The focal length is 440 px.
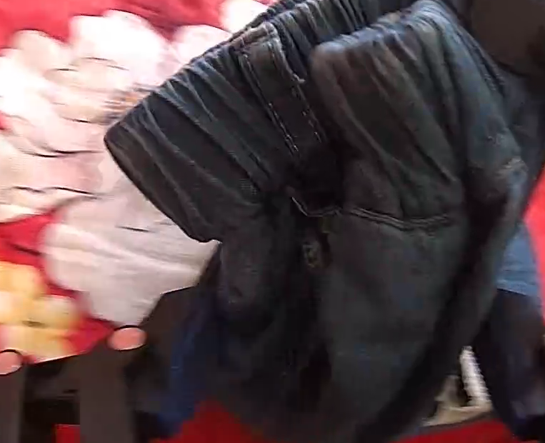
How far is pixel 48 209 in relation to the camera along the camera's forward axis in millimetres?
130

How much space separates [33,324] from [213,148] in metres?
0.075

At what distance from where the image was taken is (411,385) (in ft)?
0.337

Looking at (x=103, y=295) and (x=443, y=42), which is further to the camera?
(x=103, y=295)

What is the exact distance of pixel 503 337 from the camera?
8.4 centimetres

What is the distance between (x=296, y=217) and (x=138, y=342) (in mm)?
46

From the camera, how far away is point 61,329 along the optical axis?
0.385 feet

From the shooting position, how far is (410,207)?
87 mm

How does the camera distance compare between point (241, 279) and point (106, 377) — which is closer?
point (106, 377)

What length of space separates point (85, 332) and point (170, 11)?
0.158m

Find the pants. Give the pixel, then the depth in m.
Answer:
(379, 193), 0.087 m

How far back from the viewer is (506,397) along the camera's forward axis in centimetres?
7.3

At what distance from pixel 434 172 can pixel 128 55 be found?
0.469 ft

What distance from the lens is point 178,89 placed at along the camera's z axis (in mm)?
97

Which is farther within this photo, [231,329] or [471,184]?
[231,329]

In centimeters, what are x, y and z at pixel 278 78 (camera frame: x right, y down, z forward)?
(0.1, -3.1, 9.2)

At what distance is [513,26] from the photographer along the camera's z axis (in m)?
0.081

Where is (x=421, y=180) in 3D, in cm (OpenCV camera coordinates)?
(3.0, -0.8, 8.5)
